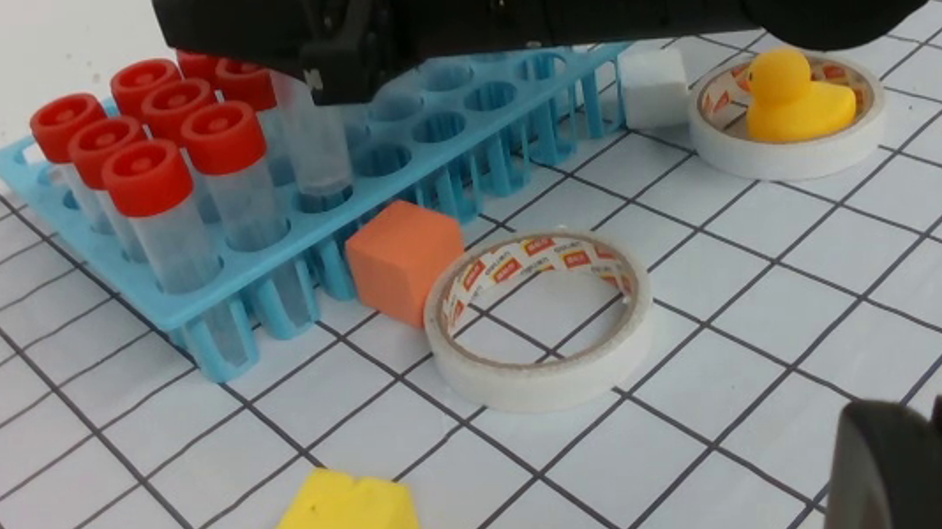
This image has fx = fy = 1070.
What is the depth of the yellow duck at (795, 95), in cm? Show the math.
Real size ≈ 4.8 cm
Edges: (752, 95), (854, 95)
Size in the image = 854 − 752 = 102 px
Depth = focal length × real size ÷ size in the image = 1070 × 4.8 ÷ 102 = 50.4 cm
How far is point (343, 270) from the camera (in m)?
0.468
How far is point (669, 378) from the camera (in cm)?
40.7
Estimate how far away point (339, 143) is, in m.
0.445
